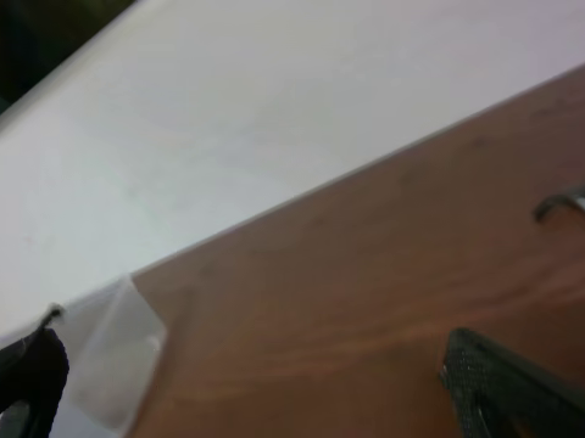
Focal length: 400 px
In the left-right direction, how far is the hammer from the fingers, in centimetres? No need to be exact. right by 27 cm
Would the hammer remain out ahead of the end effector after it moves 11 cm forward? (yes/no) yes
